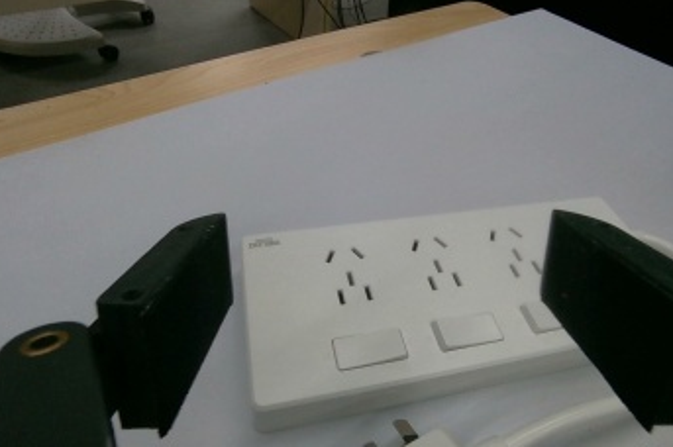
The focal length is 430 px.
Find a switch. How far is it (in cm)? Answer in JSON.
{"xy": [375, 347], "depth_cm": 17.5}
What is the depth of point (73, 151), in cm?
28.2
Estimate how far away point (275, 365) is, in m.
0.167
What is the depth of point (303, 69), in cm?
42.3
